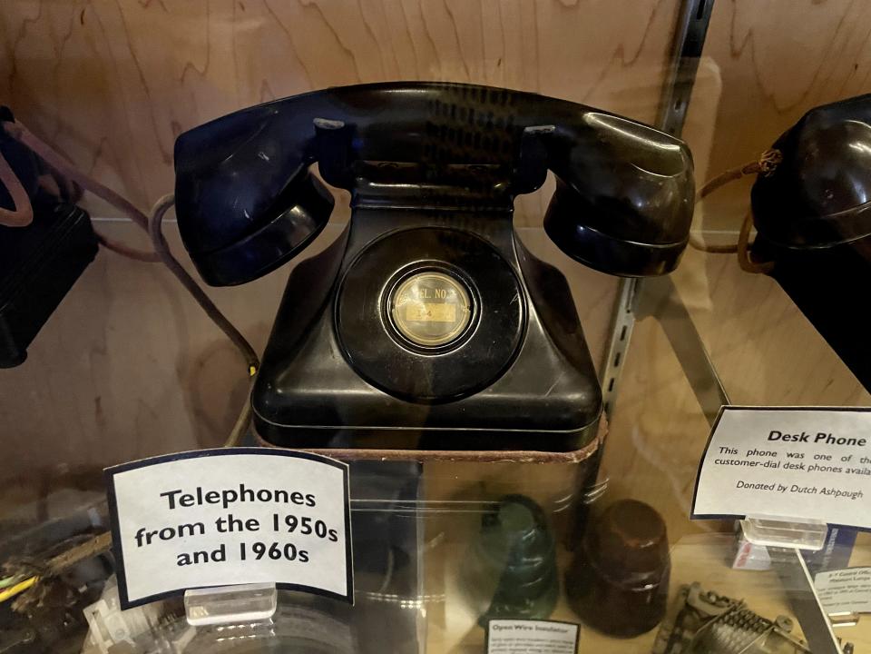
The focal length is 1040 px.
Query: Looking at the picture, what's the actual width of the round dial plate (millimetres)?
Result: About 36 mm.
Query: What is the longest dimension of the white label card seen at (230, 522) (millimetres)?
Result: About 106 mm.
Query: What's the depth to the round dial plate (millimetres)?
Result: About 497 mm.
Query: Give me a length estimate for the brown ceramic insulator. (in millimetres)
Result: About 75 mm.
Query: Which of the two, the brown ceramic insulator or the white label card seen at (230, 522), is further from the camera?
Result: The brown ceramic insulator.
